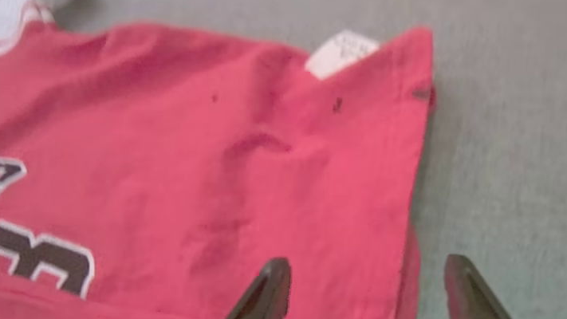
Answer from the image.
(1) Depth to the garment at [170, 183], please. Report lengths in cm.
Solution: About 19.7 centimeters
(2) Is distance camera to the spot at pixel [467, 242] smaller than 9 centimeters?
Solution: No
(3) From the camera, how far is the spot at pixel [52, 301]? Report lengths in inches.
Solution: About 7.3 inches
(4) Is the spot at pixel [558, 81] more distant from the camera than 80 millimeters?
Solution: Yes
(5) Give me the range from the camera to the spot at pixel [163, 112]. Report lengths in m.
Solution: About 0.223 meters
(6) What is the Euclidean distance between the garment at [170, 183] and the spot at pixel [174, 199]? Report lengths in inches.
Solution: About 0.4 inches
